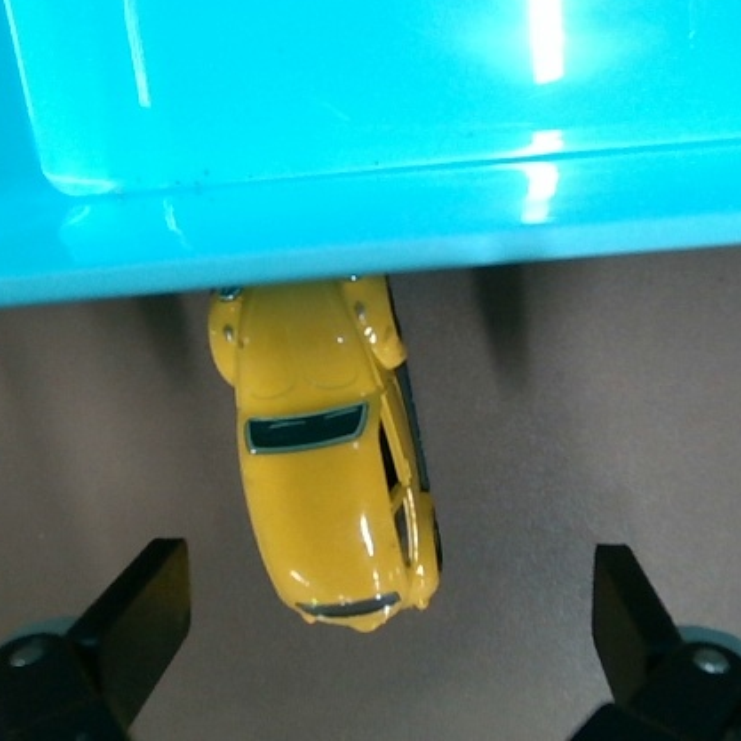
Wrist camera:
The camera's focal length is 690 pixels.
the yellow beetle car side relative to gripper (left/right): left
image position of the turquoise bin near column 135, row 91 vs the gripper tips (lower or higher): higher
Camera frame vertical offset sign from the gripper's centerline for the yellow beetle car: up
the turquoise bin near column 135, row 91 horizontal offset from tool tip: left 6.6 cm
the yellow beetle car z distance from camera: 17.1 cm
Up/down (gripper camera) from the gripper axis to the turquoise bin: up
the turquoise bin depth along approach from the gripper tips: 2.1 cm
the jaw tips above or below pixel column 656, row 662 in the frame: above
